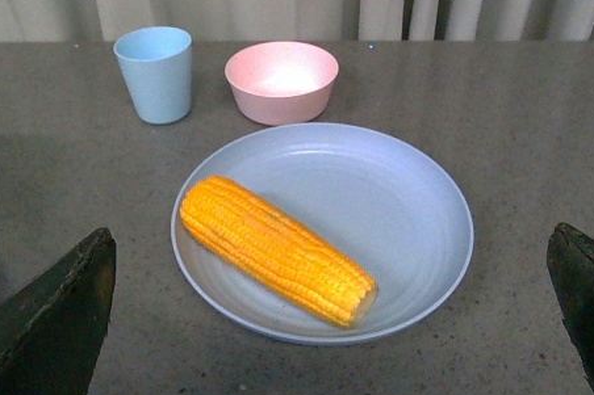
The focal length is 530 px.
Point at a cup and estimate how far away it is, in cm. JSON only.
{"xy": [157, 67], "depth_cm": 51.0}
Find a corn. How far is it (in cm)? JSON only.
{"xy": [229, 221], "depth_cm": 37.5}
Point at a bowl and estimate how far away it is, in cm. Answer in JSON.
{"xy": [281, 80], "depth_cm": 61.3}
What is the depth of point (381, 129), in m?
0.550
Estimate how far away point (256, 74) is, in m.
0.605
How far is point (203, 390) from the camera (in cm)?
31.6
